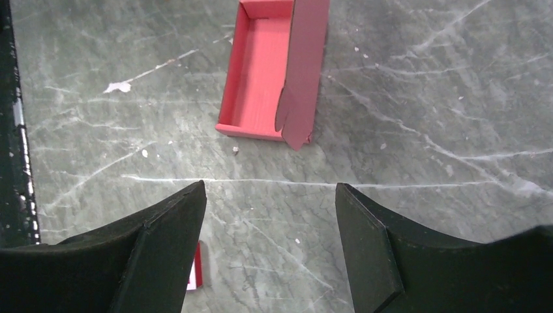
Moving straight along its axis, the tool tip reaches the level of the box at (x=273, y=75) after 15.0 centimeters.
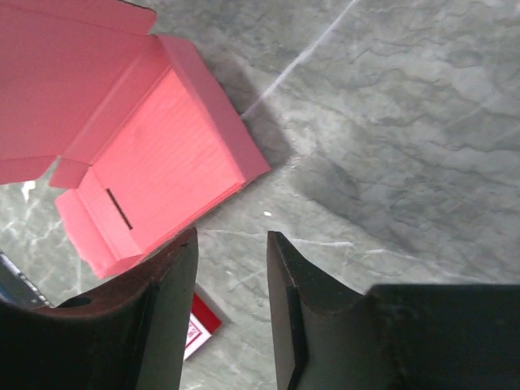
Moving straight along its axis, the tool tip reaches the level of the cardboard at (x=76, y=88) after 7.1 centimeters.
